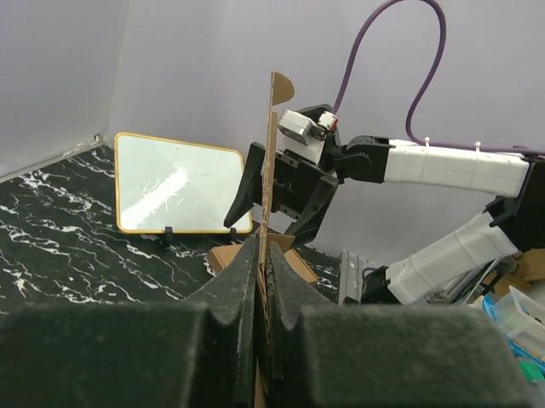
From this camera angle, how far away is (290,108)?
2.587ft

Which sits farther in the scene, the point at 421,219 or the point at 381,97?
the point at 421,219

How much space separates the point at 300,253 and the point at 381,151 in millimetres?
410

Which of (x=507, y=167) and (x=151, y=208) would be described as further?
(x=151, y=208)

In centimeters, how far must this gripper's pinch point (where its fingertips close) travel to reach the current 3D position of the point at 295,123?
29.3

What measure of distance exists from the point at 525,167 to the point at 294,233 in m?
0.311

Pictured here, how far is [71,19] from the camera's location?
0.665 m

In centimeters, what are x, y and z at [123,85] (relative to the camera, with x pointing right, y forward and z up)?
(-38.1, 88.1, 32.2)

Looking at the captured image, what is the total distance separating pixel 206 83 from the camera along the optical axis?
822 millimetres

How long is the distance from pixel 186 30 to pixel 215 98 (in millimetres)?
166

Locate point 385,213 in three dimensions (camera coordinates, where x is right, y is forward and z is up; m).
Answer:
(0.302, 0.846, -0.019)

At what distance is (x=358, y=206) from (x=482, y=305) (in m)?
0.446

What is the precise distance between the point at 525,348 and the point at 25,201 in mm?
1169

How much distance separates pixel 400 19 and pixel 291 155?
425 millimetres

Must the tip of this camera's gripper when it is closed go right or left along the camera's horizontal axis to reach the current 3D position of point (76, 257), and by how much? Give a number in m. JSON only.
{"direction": "left", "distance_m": 0.319}

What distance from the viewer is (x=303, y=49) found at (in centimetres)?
72.8

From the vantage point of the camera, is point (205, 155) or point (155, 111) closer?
point (205, 155)

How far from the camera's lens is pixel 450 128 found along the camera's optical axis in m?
0.709

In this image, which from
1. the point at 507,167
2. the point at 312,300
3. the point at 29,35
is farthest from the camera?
the point at 29,35

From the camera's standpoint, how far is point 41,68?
25.66 inches

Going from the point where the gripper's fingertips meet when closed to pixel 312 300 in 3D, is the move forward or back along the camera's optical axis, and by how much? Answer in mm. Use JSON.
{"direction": "back", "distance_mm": 68}

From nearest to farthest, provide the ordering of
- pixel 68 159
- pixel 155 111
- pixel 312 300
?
1. pixel 312 300
2. pixel 68 159
3. pixel 155 111

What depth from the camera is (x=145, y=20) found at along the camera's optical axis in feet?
2.615

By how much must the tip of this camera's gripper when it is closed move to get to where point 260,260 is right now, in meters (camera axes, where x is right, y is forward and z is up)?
(0.000, -0.029, -0.001)

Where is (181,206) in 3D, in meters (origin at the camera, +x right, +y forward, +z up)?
(-0.176, 0.697, 0.000)

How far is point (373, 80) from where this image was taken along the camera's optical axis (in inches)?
27.97

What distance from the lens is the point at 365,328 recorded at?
32mm
